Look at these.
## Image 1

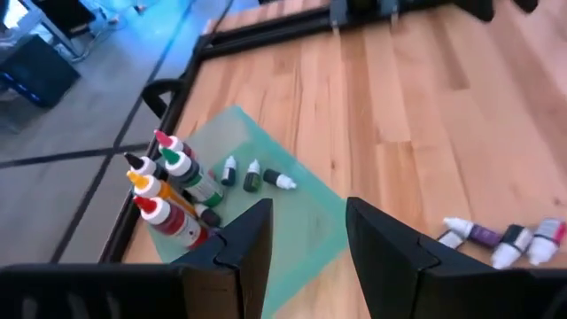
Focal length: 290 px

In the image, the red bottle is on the left.
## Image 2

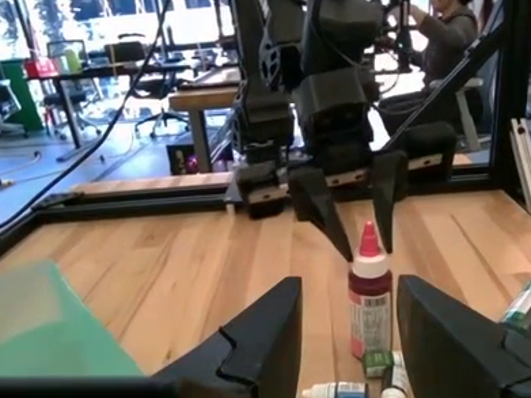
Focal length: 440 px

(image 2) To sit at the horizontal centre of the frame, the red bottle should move left.
